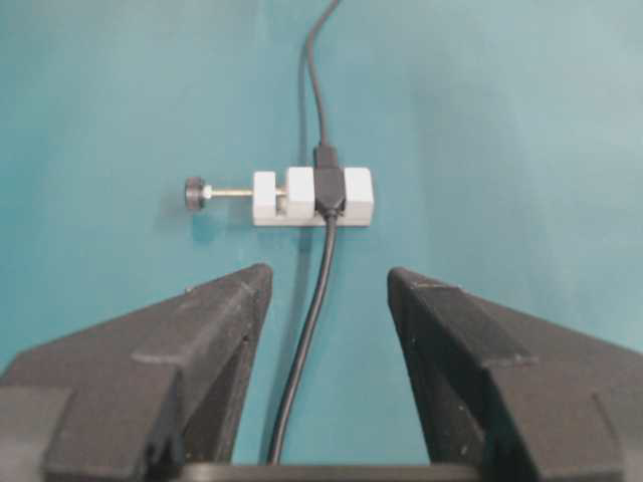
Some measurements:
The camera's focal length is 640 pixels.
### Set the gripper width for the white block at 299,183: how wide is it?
approximately 1.3cm

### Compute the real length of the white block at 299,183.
approximately 2.8cm

